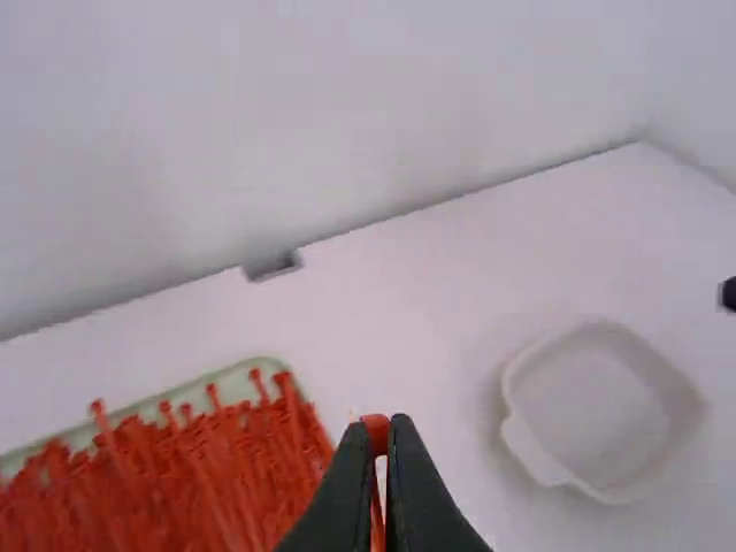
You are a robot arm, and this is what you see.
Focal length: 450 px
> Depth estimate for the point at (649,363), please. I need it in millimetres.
Roughly 450 millimetres
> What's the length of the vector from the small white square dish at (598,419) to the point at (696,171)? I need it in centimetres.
Roughly 65.0 centimetres
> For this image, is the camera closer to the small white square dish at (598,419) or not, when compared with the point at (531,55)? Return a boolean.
True
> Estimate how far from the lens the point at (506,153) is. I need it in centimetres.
Roughly 67.5 centimetres
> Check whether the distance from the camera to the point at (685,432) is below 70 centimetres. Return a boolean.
True
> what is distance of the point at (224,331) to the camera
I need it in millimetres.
Roughly 430 millimetres
